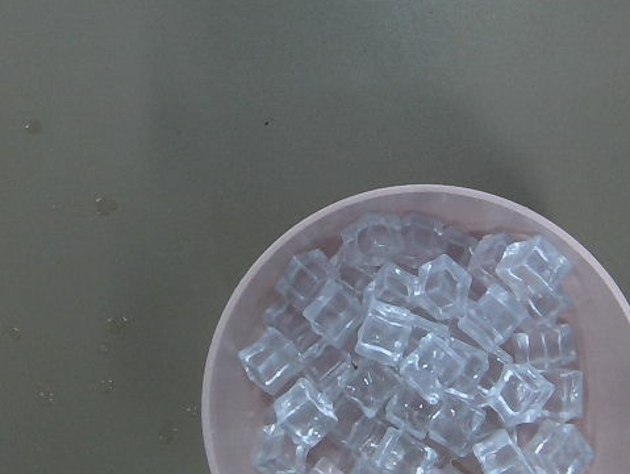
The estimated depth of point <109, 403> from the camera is 0.381m.
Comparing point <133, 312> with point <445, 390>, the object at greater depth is point <133, 312>.
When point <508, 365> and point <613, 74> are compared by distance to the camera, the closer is point <508, 365>.
